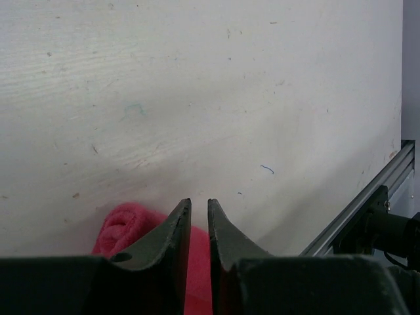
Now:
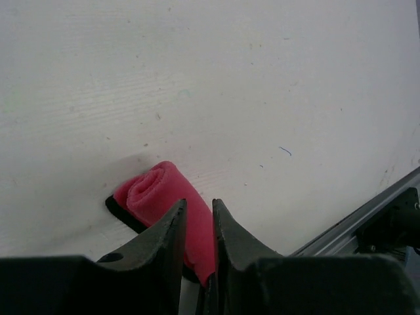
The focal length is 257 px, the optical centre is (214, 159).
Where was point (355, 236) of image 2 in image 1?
[331, 247]
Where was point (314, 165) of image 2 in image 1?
[297, 180]
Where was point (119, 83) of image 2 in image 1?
[17, 102]
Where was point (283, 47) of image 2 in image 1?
[269, 35]
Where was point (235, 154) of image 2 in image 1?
[208, 184]
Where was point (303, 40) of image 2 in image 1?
[292, 25]
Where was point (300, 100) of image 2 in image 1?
[286, 104]
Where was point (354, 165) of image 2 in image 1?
[336, 172]
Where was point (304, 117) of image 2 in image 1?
[289, 124]
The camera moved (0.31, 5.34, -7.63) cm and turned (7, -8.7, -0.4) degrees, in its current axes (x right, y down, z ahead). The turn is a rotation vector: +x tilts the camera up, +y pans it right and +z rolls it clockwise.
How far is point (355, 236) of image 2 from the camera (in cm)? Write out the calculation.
Match in image 1: (331, 247)
Lens distortion: small
Corrected for the turn = (331, 247) rotated by (-7, 8.7, 0.4) degrees = (390, 295)
Shift in y = 295 - 236 = 59 px
Pixels from centre = 295 - 159 = 136 px
Depth = (focal length × move down - pixels from centre × move ahead) / shift = (257 × 5.34 - 136 × (-7.63)) / 59 = (1372.38 - (-1037.68)) / 59 = 2410.06 / 59 = 40.8 cm
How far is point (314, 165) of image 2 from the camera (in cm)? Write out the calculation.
Match in image 1: (297, 180)
Lens distortion: small
Corrected for the turn = (297, 180) rotated by (-7, 8.7, 0.4) degrees = (345, 215)
Shift in y = 215 - 165 = 50 px
Pixels from centre = 215 - 159 = 56 px
Depth = (focal length × move down - pixels from centre × move ahead) / shift = (257 × 5.34 - 56 × (-7.63)) / 50 = (1372.38 - (-427.28)) / 50 = 1799.66 / 50 = 36.0 cm
